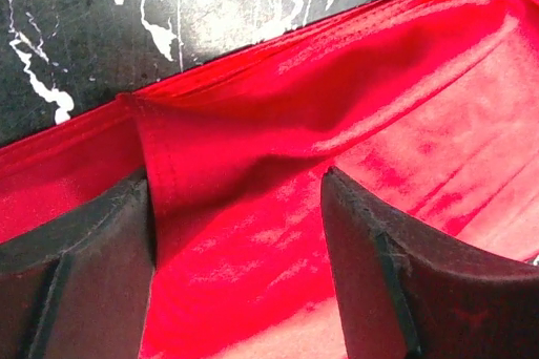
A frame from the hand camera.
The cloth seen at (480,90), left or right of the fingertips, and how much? It comes to 12.0 centimetres to the right.
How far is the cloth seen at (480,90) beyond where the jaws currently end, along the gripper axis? It's 7.4 centimetres.
